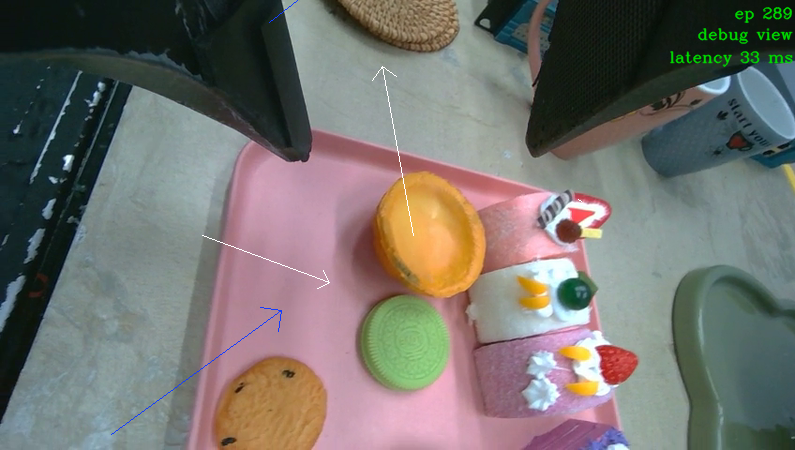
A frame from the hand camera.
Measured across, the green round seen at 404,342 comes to 1.8 in.
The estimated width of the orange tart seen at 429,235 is 2.4 in.
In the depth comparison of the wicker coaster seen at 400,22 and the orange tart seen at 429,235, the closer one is the orange tart.
